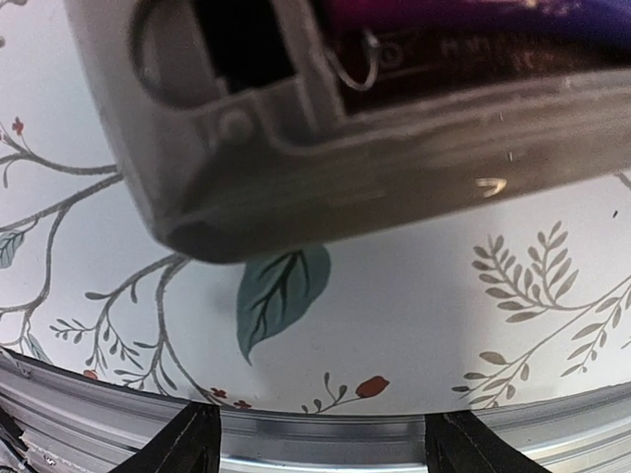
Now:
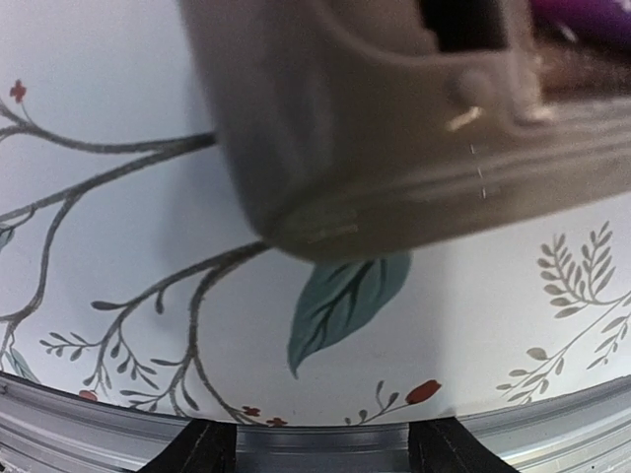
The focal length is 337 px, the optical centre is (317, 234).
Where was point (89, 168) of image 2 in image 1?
[73, 186]
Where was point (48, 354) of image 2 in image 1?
[57, 337]
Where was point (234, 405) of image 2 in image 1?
[203, 386]
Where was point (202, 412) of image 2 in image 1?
[180, 391]
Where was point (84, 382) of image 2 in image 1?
[86, 363]
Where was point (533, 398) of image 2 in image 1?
[500, 403]
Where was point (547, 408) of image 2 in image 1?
[534, 413]
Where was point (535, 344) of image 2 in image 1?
[488, 348]
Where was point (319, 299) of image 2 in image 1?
[255, 293]
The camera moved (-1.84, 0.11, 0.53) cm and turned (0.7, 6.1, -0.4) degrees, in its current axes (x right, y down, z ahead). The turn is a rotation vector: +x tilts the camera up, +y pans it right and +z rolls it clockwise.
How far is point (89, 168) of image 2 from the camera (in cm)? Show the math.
In image 1: (73, 186)
Lens distortion: too large to triangulate
Depth by eye ≈ 4.4 cm
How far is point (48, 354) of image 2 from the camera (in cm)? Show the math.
In image 1: (57, 337)
Lens distortion: too large to triangulate
Depth by eye ≈ 6.4 cm
